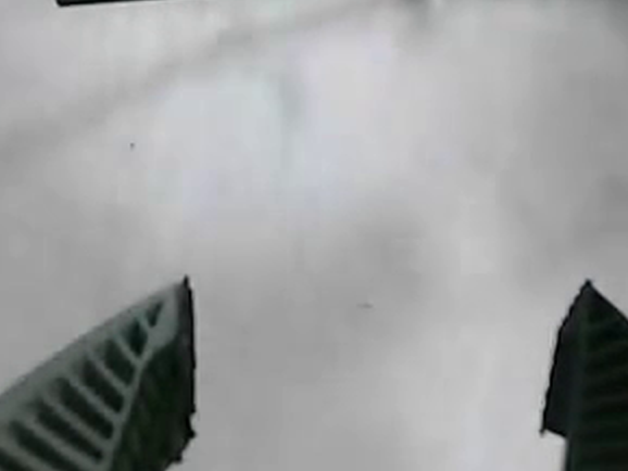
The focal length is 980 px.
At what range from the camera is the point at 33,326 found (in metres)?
0.169

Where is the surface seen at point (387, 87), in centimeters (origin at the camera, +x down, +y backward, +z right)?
(-2.5, -16.6, 1.3)

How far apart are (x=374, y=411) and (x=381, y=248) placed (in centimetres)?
2.6

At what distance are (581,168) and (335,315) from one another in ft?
0.150

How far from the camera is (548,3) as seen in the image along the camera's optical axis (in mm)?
163

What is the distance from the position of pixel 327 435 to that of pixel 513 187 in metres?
0.049

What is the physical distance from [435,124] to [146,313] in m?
0.068

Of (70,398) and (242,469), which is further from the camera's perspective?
(242,469)

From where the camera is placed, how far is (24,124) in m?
0.175

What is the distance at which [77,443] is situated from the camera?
0.319 feet

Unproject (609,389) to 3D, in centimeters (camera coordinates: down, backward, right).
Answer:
(1.6, -10.6, 3.1)

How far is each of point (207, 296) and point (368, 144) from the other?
0.122ft

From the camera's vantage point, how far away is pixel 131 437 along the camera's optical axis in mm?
101

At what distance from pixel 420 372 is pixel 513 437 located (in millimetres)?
17

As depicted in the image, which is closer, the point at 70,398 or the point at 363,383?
the point at 70,398

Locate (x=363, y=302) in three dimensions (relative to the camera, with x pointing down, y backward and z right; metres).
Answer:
(0.011, -0.161, 0.008)

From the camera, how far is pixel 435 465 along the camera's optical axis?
0.514 feet

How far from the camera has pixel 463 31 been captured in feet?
0.541

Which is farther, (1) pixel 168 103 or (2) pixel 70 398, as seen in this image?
(1) pixel 168 103

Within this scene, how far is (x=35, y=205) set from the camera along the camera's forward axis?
0.566ft

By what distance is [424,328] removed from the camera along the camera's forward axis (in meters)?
0.159
